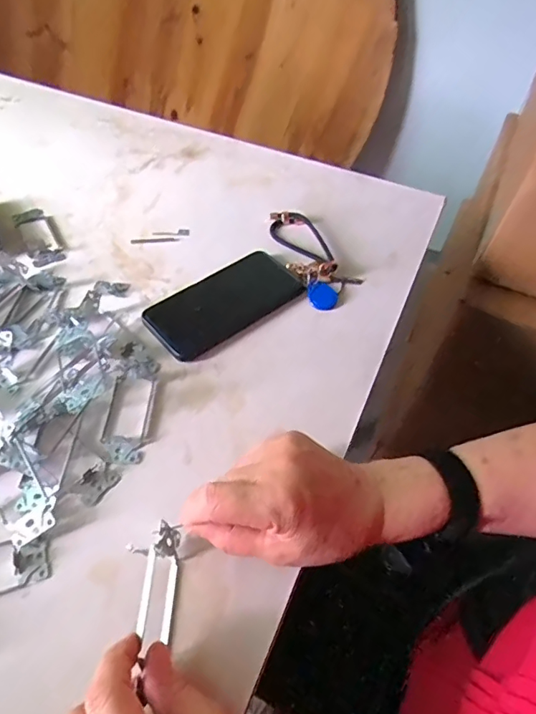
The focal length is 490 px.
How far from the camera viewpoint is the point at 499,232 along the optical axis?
0.717 m

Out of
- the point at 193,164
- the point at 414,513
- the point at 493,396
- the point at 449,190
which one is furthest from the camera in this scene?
the point at 449,190

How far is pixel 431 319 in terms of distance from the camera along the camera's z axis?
30.70 inches

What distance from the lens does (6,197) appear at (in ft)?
2.013

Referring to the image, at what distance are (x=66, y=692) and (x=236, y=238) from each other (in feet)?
1.531

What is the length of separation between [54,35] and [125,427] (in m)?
1.325

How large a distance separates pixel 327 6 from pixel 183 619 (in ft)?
4.269

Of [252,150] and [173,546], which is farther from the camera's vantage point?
[252,150]

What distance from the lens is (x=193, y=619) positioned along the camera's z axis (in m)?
0.340

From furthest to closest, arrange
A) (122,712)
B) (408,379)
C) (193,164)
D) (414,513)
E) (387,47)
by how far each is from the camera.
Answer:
(387,47) → (408,379) → (193,164) → (414,513) → (122,712)

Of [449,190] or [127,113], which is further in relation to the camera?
[449,190]

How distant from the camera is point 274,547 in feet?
1.082

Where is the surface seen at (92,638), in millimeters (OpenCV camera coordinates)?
(-120, 192, 333)

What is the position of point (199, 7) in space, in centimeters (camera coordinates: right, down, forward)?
(-16.4, -83.8, 118.7)

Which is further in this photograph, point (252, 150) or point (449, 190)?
point (449, 190)

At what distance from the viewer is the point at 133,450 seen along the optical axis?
0.416m

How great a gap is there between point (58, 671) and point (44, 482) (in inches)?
5.19

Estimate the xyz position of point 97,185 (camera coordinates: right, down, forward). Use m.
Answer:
(-0.221, -0.222, 0.637)

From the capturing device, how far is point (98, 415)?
44.1 cm

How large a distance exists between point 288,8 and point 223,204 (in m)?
0.842

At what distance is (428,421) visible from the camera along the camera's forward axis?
829 mm

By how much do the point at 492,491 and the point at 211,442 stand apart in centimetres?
22.5

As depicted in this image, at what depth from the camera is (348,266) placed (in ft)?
1.876
